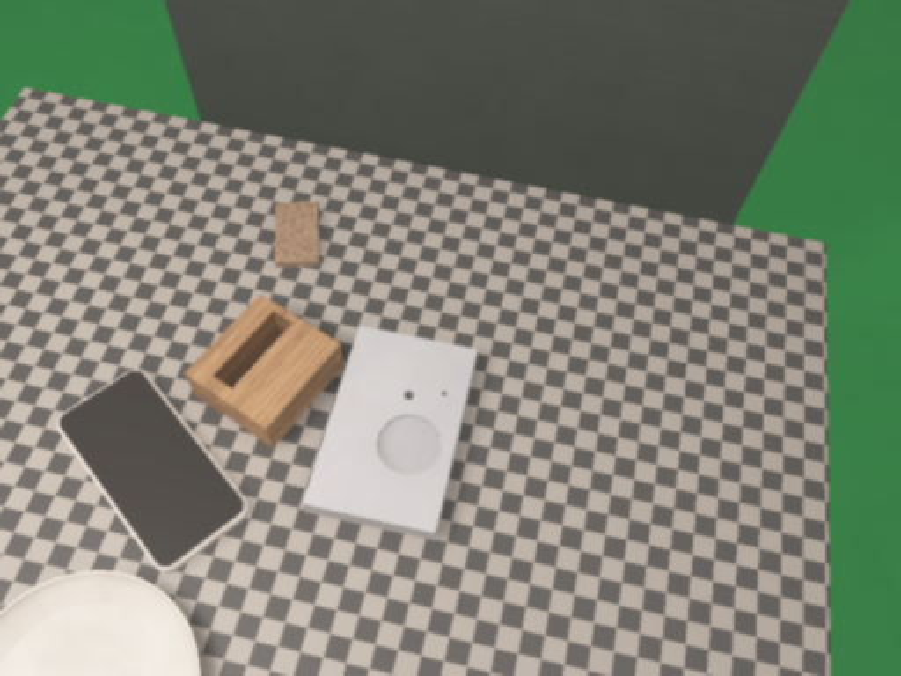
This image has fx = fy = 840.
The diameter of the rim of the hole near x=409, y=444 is 1.8 in.
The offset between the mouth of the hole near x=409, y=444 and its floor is 0.2 in.
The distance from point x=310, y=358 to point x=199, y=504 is 4.8 in.
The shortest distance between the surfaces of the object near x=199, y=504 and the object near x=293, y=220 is 5.1 in.
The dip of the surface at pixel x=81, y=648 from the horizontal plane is 0°.
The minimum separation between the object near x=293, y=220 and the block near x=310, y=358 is 1.9 in.
